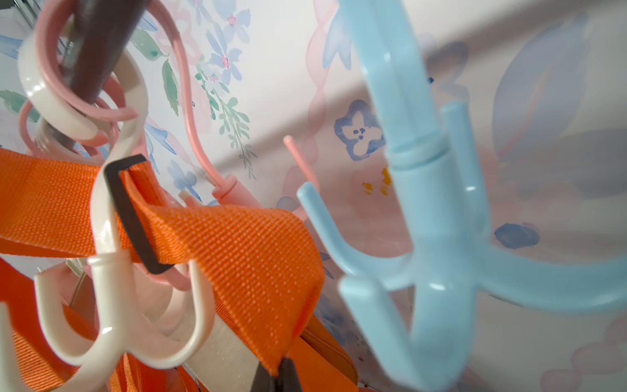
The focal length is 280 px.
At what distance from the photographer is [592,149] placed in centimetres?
21.9

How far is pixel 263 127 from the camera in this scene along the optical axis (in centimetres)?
38.9

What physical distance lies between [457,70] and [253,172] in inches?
11.83

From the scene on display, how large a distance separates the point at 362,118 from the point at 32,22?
74.4 cm

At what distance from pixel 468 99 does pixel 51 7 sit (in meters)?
0.26

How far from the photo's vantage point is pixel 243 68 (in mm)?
359

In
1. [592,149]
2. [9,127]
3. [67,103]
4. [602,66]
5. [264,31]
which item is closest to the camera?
[67,103]

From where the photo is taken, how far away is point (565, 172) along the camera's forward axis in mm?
233

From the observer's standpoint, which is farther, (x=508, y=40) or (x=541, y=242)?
(x=541, y=242)

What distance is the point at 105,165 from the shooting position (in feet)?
0.34

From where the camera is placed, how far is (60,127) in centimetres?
10.1

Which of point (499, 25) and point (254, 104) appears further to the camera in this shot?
point (254, 104)

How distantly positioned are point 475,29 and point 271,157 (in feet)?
0.86

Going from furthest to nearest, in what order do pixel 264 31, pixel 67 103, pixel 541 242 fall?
pixel 264 31, pixel 541 242, pixel 67 103

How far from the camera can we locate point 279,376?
0.257ft

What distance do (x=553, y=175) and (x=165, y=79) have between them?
0.52 m

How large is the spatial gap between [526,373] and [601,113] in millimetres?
277

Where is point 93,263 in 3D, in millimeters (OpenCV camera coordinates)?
(-88, 25, 100)

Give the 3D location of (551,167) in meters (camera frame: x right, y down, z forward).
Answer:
(0.178, -0.019, 0.236)

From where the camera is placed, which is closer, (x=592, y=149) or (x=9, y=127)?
(x=592, y=149)

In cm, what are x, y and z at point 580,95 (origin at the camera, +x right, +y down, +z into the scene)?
(17.3, -6.0, 21.0)

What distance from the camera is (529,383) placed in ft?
1.11

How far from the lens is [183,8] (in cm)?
36.5
